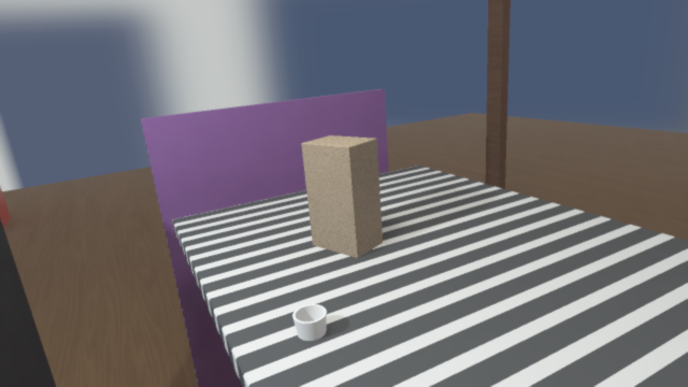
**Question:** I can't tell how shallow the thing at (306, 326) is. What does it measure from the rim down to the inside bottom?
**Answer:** 20 millimeters

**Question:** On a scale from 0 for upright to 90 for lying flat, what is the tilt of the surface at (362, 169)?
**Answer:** 0°

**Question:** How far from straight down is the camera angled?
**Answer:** 73°

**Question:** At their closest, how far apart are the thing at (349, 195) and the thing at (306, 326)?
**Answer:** 170 millimeters

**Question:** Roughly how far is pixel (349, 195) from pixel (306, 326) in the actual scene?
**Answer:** 223 millimeters

